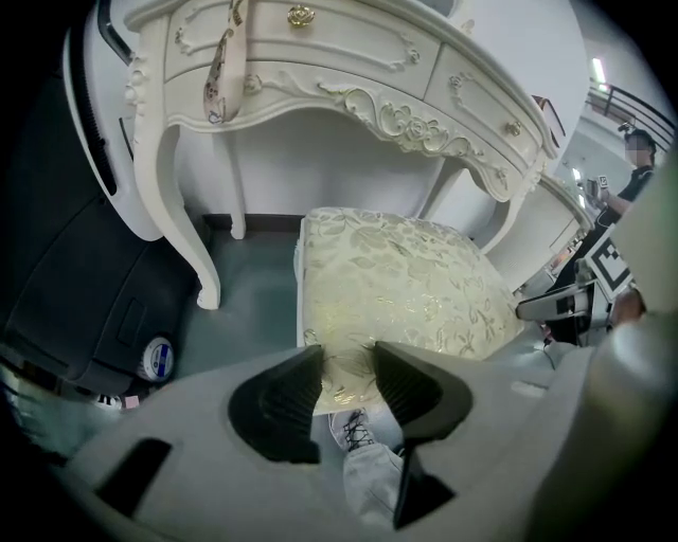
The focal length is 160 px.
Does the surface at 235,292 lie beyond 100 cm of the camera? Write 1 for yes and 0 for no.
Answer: 0
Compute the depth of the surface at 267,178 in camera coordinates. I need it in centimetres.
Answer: Its depth is about 58.2 cm.
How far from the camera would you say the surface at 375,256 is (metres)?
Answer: Its depth is about 0.156 m.
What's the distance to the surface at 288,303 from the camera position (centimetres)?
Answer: Its depth is about 56.0 cm.
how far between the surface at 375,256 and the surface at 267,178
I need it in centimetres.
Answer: roughly 66.6 cm
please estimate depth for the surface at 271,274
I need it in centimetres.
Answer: Depth: 61.8 cm.
